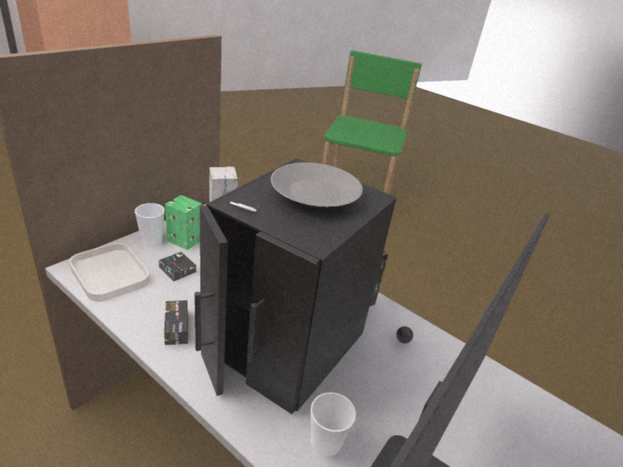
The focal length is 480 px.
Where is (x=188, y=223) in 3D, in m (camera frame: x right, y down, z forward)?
(-0.348, -0.028, 1.357)

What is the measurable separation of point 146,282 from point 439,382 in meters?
0.82

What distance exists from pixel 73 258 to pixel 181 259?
0.28 m

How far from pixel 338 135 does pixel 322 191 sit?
1802mm

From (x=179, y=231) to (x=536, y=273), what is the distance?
2040 mm

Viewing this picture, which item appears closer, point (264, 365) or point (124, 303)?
point (264, 365)

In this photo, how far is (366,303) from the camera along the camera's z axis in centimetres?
111.5

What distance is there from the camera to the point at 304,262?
30.64 inches

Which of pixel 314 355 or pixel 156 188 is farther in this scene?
pixel 156 188

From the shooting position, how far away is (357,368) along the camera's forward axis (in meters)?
1.10

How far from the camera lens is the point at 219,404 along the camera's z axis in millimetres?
981

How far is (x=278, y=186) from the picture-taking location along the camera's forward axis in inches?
36.66

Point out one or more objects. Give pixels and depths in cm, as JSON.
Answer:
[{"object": "box", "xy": [176, 322], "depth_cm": 110.1}, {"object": "cup", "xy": [331, 418], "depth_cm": 94.5}, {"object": "tray", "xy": [109, 272], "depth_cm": 127.5}]

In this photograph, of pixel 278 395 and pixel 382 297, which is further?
pixel 382 297

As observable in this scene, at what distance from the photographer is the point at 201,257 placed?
0.92m

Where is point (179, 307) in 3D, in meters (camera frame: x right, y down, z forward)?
(-0.315, 0.178, 1.142)

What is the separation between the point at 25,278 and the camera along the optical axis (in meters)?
2.10

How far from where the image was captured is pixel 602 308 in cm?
241.8
